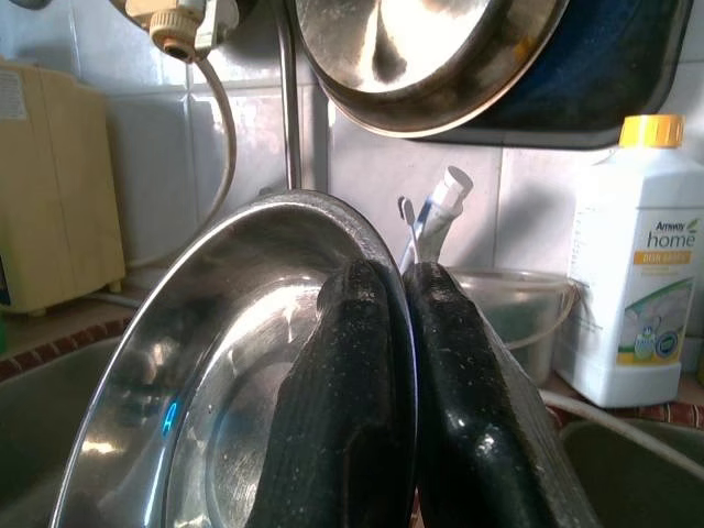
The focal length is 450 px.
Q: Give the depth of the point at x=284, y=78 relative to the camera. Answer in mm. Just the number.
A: 467
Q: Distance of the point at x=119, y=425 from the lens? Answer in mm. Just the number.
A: 181
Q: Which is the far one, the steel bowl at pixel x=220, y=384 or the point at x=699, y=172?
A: point at x=699, y=172
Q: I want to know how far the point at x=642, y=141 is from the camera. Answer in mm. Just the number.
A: 332
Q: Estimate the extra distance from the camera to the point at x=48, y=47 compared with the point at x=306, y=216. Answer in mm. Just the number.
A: 483
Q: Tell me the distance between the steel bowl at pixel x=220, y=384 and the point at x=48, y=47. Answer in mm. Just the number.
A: 682
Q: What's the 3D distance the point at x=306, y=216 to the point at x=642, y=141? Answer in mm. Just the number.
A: 313
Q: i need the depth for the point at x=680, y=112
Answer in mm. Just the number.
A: 378
